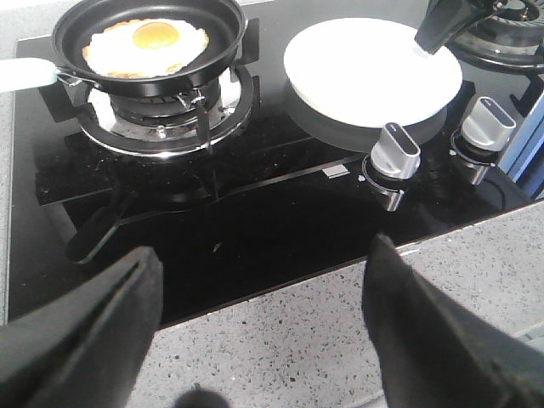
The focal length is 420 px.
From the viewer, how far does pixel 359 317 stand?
0.939 feet

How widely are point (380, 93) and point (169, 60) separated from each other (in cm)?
21.7

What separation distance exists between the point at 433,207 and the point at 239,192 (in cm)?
16.2

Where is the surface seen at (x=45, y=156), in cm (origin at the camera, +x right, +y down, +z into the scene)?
(-20.5, -2.6, 37.9)

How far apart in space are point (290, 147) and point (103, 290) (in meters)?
0.32

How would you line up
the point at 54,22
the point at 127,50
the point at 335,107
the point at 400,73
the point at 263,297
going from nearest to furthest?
the point at 263,297 < the point at 127,50 < the point at 335,107 < the point at 400,73 < the point at 54,22

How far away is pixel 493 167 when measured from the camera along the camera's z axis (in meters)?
0.38

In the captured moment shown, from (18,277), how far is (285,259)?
19.1cm

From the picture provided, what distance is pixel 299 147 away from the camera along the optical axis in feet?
1.28

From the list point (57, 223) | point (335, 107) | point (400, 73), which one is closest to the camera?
point (57, 223)

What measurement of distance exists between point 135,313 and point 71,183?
30.2 cm

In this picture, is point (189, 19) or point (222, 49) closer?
point (222, 49)

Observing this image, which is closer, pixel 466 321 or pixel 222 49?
pixel 466 321

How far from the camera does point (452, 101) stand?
1.434ft

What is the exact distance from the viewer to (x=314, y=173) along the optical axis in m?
0.37

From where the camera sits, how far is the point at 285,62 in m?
0.44

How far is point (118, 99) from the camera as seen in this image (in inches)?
15.15

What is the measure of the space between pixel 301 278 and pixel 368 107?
0.656 ft

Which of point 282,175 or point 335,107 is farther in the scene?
point 335,107

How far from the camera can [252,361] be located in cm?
26.5

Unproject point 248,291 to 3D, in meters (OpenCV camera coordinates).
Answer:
(-0.017, 0.075, 0.294)

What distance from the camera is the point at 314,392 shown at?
25.4 cm

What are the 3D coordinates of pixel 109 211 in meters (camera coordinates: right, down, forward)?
(-0.132, 0.021, 0.339)
